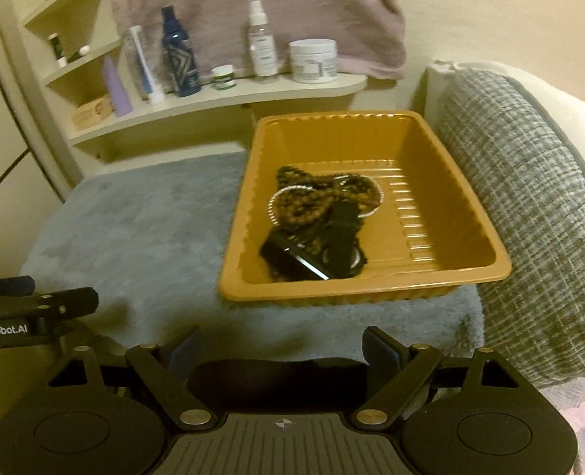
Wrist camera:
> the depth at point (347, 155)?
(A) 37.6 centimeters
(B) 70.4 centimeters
A
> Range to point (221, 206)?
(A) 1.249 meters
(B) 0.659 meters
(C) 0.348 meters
C
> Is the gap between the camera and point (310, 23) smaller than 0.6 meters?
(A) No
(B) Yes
B
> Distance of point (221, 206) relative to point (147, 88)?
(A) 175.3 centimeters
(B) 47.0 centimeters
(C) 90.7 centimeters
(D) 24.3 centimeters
D
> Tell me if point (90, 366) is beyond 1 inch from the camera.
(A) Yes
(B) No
A
